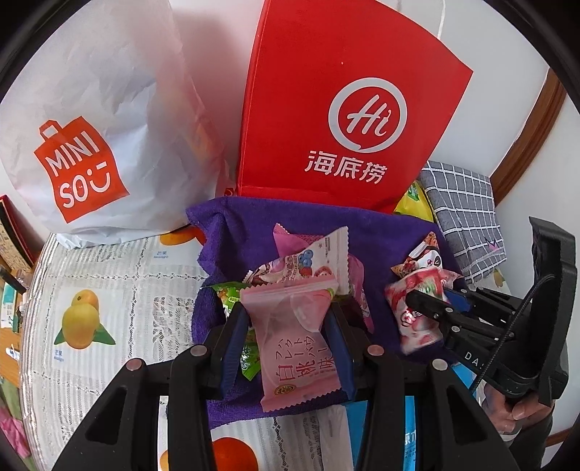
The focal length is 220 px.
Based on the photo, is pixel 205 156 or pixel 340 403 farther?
pixel 205 156

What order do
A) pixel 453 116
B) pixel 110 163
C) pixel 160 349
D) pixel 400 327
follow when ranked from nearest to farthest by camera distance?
pixel 110 163 → pixel 160 349 → pixel 400 327 → pixel 453 116

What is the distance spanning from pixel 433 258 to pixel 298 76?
0.250 metres

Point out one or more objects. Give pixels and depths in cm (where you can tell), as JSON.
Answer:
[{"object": "red bag", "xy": [344, 109], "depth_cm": 16.5}, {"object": "white bag", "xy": [94, 120]}, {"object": "pale pink packet", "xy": [295, 344], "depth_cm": 10.8}]

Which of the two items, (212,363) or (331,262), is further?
(331,262)

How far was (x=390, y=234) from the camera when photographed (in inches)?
11.42

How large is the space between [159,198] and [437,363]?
224 mm

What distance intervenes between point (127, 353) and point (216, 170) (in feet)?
0.688

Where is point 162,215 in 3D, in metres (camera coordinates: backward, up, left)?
(-0.195, 0.036, 0.122)

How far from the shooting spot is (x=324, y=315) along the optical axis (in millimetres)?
109

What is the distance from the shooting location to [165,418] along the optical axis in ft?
0.403

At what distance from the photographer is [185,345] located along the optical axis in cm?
16.6

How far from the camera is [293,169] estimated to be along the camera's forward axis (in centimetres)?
22.0

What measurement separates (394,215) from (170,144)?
0.286 meters

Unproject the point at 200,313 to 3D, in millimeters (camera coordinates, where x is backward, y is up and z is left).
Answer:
(-150, -45, 62)

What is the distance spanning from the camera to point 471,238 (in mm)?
318

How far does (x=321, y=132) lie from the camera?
186mm

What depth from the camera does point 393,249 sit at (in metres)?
0.286
